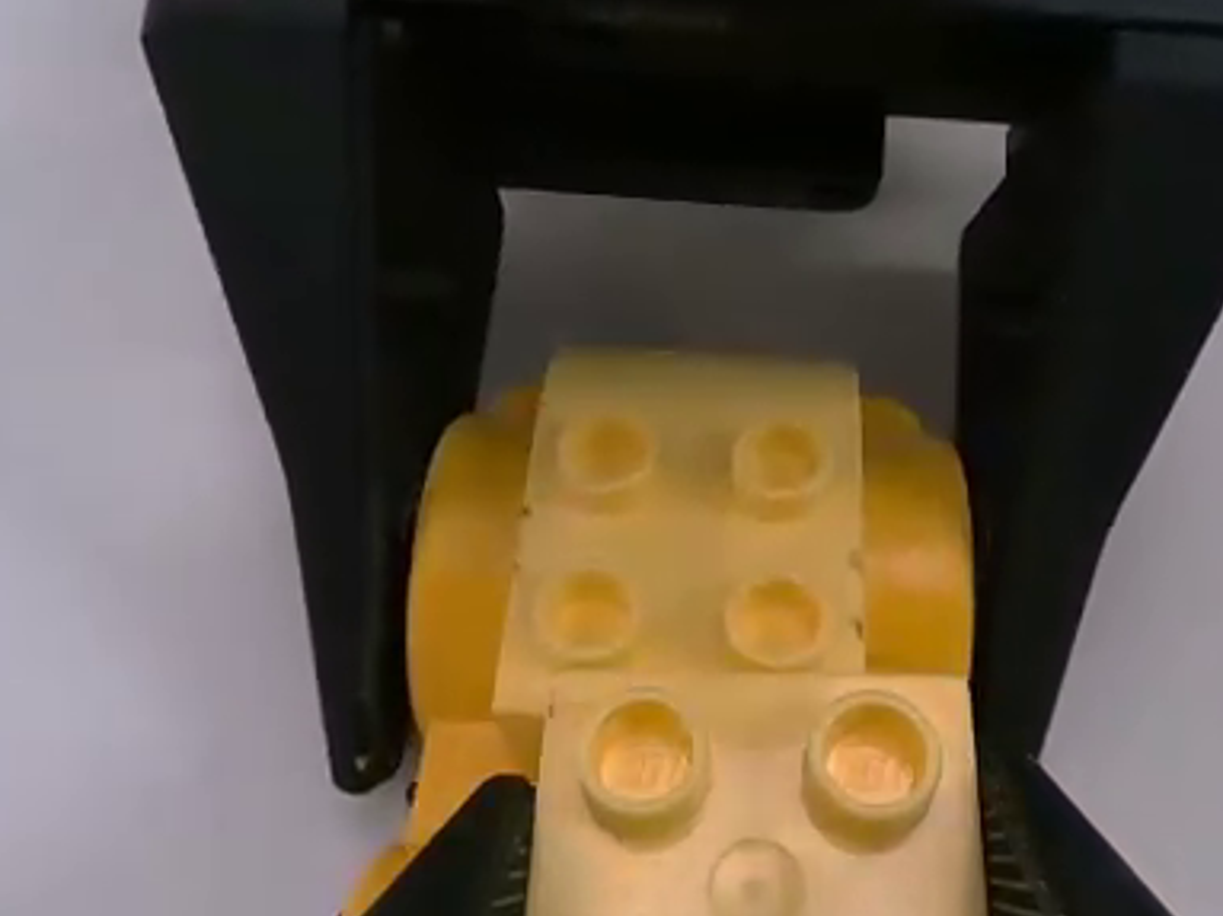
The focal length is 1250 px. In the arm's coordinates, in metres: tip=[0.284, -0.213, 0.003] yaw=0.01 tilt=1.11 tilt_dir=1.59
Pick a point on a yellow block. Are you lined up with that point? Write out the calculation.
Yellow block: pixel (758, 885)
Where the gripper would land if lowered straight down: (758, 837)
Error right in the image: about 0.001 m
Error up in the image: about -0.006 m
Image right, in the arm's axes = (cos(yaw), sin(yaw)) = (cos(0.01), sin(0.01)) = (1.000, 0.010)
Image up, in the arm's axes = (-sin(yaw), cos(yaw)) = (-0.010, 1.000)
Move = error right * image right + error up * image up = 0.001 * (1.000, 0.010) + (-0.006) * (-0.010, 1.000) = (0.001, -0.006) m
New position = tip + move = (0.284, -0.213) + (0.001, -0.006) = (0.285, -0.219) m
Distance to move = sqrt(0.001^2 + (-0.006)^2) = 0.006 m
Lined up (within 0.02 m)? 0.006 < 0.02, so yes
